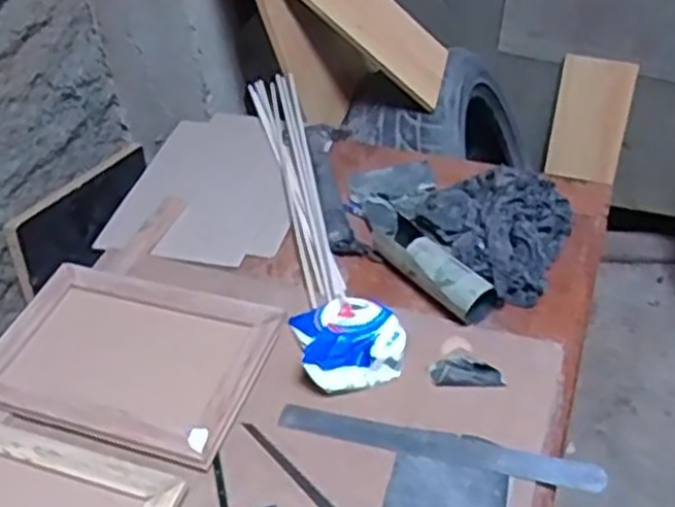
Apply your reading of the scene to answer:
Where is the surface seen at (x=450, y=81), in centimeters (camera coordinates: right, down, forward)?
(20.6, -31.1, 143.9)

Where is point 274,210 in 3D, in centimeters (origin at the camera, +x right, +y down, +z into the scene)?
(-9.9, -6.8, 126.1)

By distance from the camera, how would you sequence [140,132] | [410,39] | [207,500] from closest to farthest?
[207,500] < [410,39] < [140,132]

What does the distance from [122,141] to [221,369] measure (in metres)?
0.770

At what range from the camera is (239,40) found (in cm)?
143.3

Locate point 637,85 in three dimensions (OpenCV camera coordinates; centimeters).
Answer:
(65.7, -36.9, 173.1)

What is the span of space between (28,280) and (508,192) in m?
0.806

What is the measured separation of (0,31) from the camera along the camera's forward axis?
1.216 meters

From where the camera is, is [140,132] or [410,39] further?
[140,132]

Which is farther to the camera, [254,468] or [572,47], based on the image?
[572,47]

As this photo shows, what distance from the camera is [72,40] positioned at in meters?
1.346

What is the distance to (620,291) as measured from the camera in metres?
1.921

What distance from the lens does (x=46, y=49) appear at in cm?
130.0

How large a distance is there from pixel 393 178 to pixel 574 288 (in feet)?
0.974

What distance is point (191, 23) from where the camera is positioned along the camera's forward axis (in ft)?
4.347

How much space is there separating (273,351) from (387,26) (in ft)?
2.225

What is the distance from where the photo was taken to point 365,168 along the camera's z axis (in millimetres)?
1128

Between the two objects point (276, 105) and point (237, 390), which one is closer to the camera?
point (237, 390)

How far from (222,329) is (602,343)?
3.771 ft

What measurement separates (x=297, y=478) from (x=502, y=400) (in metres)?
0.226

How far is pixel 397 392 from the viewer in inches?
33.59

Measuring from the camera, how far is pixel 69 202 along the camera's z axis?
1.400 m

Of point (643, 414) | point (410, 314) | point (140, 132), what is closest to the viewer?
point (410, 314)
